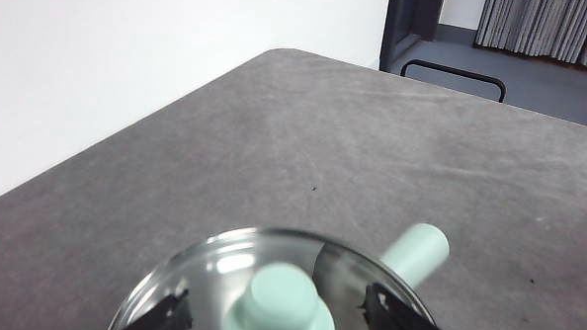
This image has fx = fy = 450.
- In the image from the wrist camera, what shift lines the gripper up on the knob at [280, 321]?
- 0.0 centimetres to the left and 4.0 centimetres down
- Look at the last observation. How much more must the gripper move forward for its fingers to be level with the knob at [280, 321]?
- 4.5 centimetres
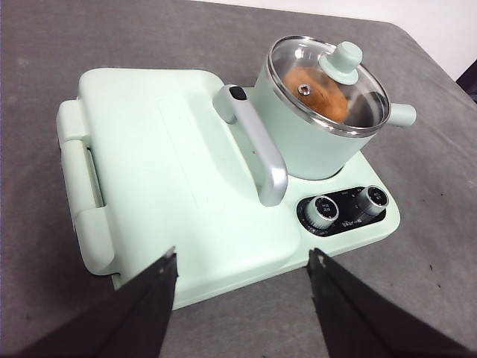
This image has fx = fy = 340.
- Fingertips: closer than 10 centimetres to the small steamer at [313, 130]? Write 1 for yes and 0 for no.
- 0
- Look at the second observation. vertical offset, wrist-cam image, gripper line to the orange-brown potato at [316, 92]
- 2.9 centimetres up
